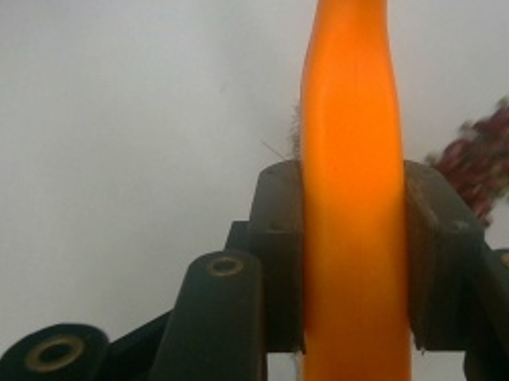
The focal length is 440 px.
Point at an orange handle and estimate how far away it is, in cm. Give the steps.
Pixel: (357, 329)
Edge pixels: (305, 202), (402, 202)
Size in pixels = 402 - 305 = 97 px
Actual size: about 2.0 cm
Depth = focal length * actual size / size in pixels = 440 * 2.0 / 97 = 9.1 cm
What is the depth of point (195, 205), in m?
0.204
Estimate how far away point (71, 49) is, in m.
0.238
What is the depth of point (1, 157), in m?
0.222
